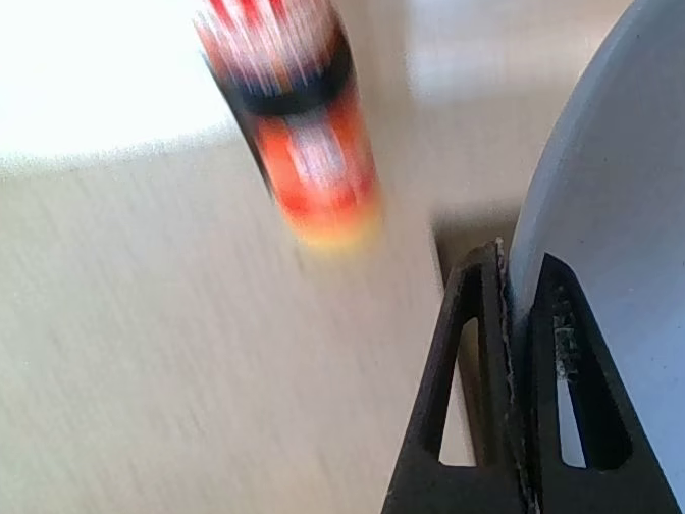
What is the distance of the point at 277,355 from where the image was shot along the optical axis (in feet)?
1.12

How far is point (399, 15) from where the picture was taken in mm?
410

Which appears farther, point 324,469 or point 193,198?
point 193,198

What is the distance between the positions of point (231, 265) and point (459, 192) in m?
0.14

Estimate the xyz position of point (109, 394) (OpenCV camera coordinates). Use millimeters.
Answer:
(-116, 70, 352)

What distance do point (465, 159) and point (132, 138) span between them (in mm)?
216

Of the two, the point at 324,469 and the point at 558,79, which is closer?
the point at 324,469

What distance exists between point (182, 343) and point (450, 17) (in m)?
0.25

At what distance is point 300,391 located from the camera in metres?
0.33

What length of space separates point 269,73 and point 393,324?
0.14 metres

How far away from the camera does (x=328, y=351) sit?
1.108ft

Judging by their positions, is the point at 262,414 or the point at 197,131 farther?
the point at 197,131

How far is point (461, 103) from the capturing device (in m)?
0.43

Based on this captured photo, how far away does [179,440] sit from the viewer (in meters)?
0.33

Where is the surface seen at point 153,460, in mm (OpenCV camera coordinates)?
(-88, 97, 324)

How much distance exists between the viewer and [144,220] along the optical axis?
42.4 centimetres

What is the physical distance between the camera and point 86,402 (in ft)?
1.16

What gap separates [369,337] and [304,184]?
0.08 meters

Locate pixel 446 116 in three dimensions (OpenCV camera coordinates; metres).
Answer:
(0.068, -0.090, 0.427)

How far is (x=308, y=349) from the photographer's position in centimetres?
34.1

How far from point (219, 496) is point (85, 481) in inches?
2.67
